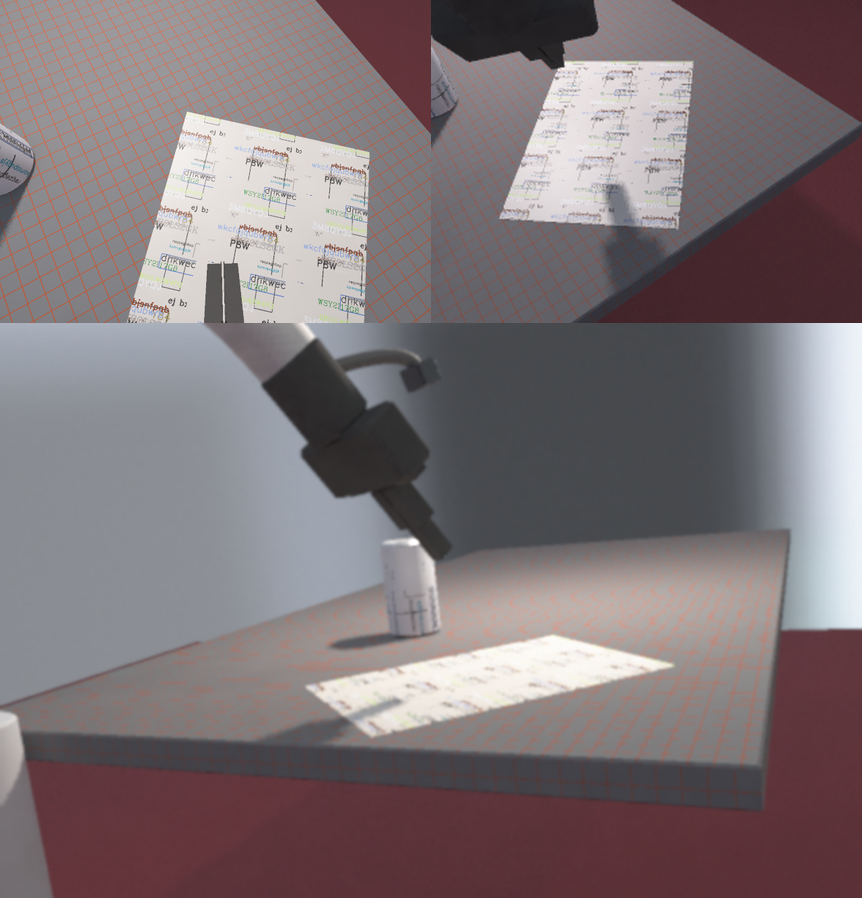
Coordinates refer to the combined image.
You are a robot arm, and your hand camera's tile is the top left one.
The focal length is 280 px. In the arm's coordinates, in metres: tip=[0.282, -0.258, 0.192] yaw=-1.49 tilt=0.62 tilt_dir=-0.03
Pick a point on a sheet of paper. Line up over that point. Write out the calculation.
Sheet of paper: pixel (259, 226)
Spot straight below the gripper: (212, 268)
Gap right in the picture ≈ 0.047 m
Gap up in the picture ≈ 0.037 m
Picture right, in the arm's axes = (cos(yaw), sin(yaw)) = (cos(-1.49), sin(-1.49)) = (0.081, -0.997)
Picture up, in the arm's axes = (-sin(yaw), cos(yaw)) = (0.997, 0.081)
Move = gap right × picture right + gap up × picture up = 0.047 × (0.081, -0.997) + 0.037 × (0.997, 0.081) = (0.041, -0.044) m
New position = tip + move = (0.282, -0.258) + (0.041, -0.044) = (0.323, -0.302) m
Distance to move = √(0.041² + (-0.044)²) = 0.060 m
Lined up before moving (within 0.02 m)? 0.060 ≥ 0.02, so no
